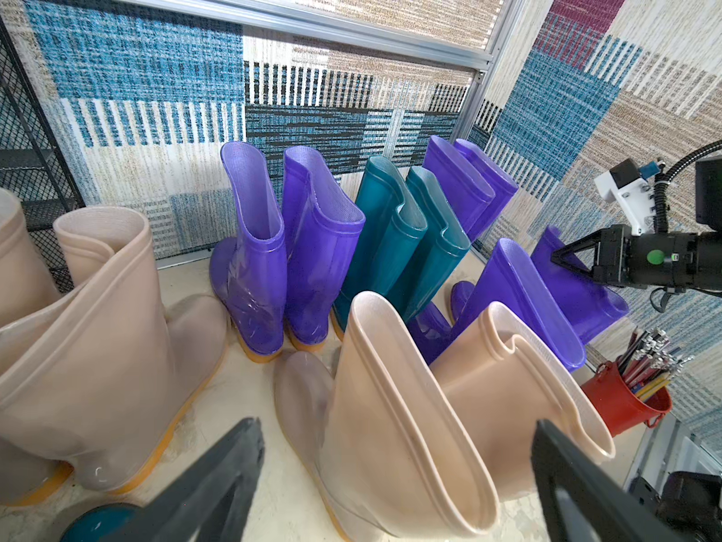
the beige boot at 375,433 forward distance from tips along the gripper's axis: 0.089 m
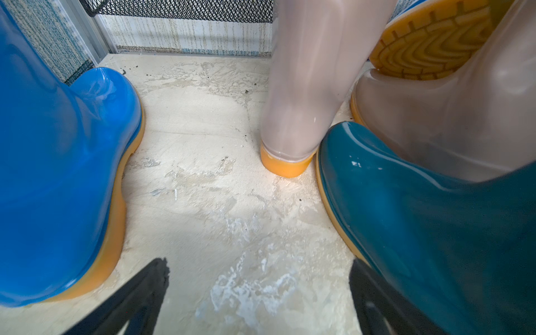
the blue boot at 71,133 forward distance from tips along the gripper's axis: 0.068 m
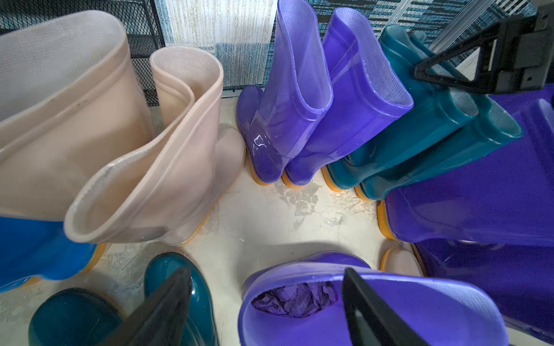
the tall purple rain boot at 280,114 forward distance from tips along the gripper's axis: 0.174 m
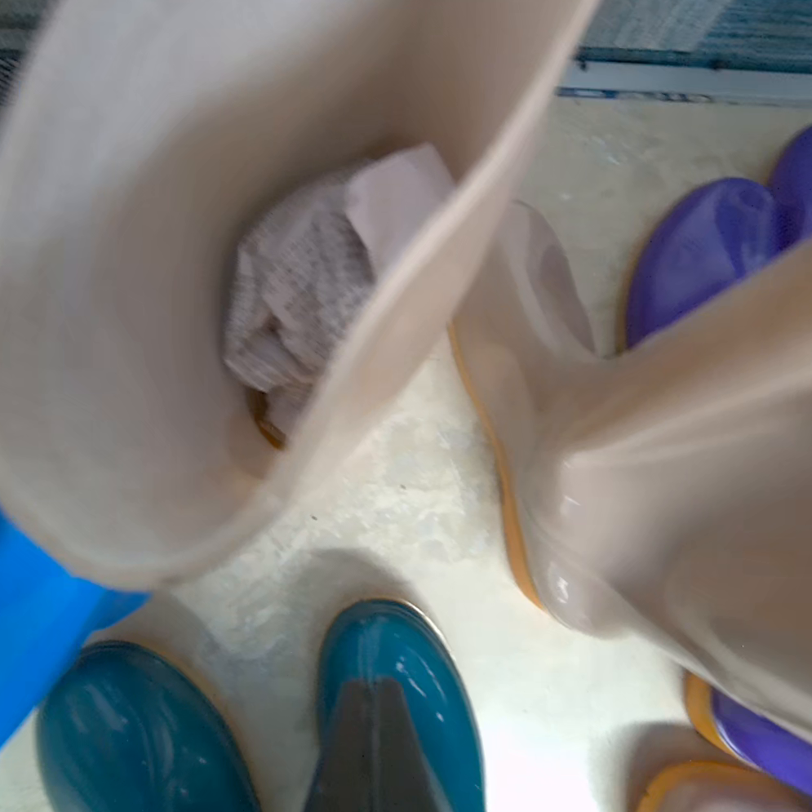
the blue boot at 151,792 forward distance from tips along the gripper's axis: 0.087 m
